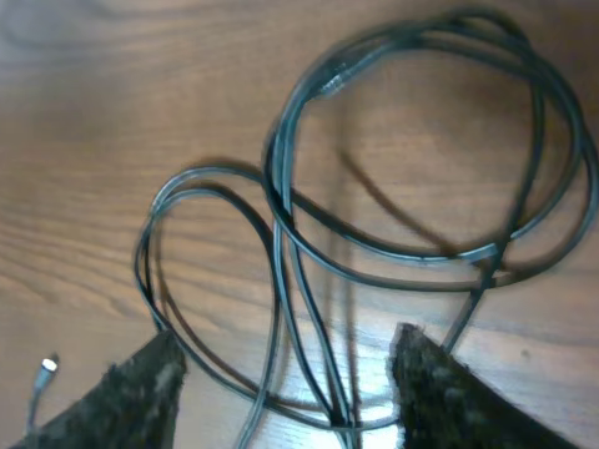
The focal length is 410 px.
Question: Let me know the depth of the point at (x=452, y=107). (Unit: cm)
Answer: ~20 cm

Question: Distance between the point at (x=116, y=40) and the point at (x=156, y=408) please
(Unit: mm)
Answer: ~294 mm

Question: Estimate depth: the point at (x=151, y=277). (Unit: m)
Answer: ~0.28 m

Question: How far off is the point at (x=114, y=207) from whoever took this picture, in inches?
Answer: ~12 in

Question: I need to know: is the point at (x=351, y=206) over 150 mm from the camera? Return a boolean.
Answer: True

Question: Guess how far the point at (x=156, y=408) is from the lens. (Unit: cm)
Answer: ~8 cm

